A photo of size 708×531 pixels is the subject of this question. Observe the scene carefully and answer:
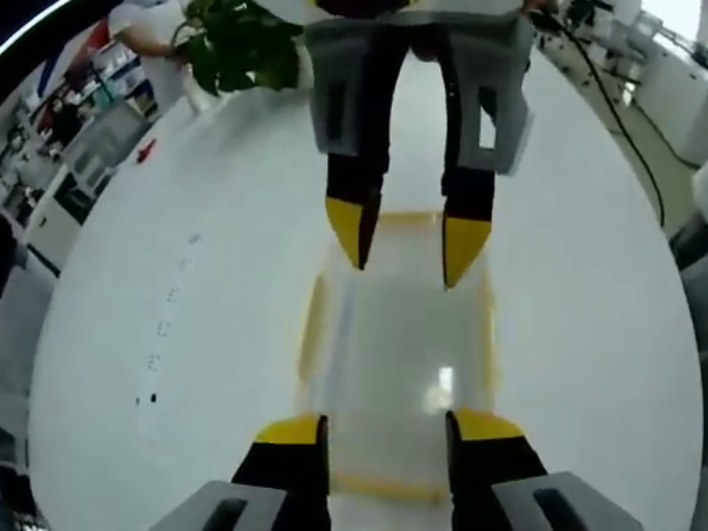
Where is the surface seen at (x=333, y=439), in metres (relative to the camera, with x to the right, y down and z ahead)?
(-0.018, 0.131, 0.196)

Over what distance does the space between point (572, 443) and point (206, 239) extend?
435 mm

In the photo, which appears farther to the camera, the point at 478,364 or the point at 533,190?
the point at 533,190

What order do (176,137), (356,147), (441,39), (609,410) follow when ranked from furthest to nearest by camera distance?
(176,137) > (609,410) > (356,147) > (441,39)

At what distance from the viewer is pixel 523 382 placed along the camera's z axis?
0.184 meters

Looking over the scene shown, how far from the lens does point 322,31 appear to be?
9.1 centimetres

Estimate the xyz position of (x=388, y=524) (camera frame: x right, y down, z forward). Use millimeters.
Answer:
(18, 187, 152)

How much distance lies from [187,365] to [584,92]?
286.0cm

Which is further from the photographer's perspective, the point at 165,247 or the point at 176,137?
the point at 176,137

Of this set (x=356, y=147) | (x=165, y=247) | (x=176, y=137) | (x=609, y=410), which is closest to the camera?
(x=356, y=147)

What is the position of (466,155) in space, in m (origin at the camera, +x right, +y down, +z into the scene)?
(0.042, -0.043, 0.103)

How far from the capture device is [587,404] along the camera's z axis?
0.158 m

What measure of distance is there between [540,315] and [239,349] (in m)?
0.267

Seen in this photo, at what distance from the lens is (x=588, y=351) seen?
178mm

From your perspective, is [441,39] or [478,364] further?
[478,364]

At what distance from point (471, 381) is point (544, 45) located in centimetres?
369.9

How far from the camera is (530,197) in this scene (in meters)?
0.269

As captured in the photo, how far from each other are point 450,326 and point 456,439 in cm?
15.3

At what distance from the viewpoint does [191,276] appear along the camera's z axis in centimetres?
31.7

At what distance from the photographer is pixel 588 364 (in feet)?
0.568

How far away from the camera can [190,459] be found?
0.672ft

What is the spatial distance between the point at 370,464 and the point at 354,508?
0.039 meters

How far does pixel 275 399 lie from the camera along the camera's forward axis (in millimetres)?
222
